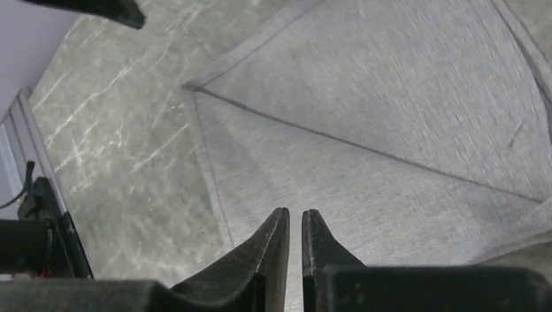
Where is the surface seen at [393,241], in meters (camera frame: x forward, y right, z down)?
(0.245, 0.077, 0.056)

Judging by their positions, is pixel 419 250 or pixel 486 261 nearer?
pixel 486 261

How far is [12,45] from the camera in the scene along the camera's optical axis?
0.608 meters

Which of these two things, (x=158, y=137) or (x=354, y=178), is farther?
(x=158, y=137)

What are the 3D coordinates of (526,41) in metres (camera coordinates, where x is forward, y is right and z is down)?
(0.222, 0.153, -0.071)

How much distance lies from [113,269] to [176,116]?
6.94 inches

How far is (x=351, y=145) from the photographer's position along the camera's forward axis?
274 mm

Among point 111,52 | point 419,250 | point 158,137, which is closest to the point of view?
point 419,250

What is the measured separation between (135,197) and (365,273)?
421mm

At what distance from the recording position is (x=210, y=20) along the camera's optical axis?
41.1 centimetres

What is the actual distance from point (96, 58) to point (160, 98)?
0.548 ft

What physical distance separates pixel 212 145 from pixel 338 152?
13.6 cm

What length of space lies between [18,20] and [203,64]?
1.192ft

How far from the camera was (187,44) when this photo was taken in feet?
1.397

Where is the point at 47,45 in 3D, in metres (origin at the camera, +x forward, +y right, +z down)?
(0.630, -0.352, -0.171)

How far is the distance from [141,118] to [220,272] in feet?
1.296

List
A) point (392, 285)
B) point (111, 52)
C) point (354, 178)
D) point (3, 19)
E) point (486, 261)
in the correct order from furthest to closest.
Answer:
point (3, 19) > point (111, 52) > point (354, 178) > point (486, 261) > point (392, 285)

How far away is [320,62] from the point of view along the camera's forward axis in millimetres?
312

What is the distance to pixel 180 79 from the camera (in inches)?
16.55

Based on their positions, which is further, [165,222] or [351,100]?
[165,222]

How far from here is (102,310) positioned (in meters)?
0.033

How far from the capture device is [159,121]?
1.398 ft

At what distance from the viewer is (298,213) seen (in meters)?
0.288
